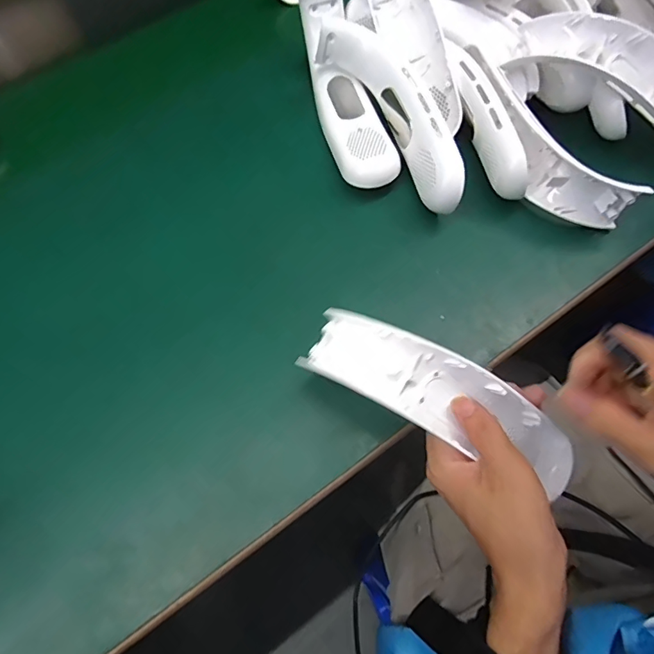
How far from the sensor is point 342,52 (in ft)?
1.34

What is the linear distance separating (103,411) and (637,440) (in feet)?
1.51

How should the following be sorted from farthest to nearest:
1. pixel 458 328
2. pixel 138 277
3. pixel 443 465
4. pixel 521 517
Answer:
pixel 138 277, pixel 458 328, pixel 443 465, pixel 521 517

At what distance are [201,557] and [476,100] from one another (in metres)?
0.41

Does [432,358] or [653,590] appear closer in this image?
[432,358]

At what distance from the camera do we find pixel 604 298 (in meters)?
1.06

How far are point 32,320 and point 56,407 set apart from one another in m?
0.10

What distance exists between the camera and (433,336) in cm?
35.1

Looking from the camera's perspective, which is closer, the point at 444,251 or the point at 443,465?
the point at 443,465

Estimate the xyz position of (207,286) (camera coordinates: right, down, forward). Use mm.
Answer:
(-153, -51, 586)

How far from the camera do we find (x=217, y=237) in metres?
0.59

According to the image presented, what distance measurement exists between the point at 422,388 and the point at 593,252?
8.10 inches

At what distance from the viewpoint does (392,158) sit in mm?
388

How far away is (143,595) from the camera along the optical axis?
0.941ft

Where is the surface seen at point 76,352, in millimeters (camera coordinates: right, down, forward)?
(-265, 27, 485)

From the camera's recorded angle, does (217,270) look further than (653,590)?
Yes

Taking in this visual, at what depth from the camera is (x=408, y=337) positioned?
27.7 cm

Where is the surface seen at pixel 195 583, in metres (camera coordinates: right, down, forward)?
(-0.084, 0.162, 0.290)

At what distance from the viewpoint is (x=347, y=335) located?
29.3cm

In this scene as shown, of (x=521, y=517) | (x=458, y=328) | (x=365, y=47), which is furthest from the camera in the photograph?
(x=365, y=47)

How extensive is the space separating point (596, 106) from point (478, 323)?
22.5cm

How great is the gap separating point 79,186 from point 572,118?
513 mm

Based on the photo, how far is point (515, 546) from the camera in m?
0.25
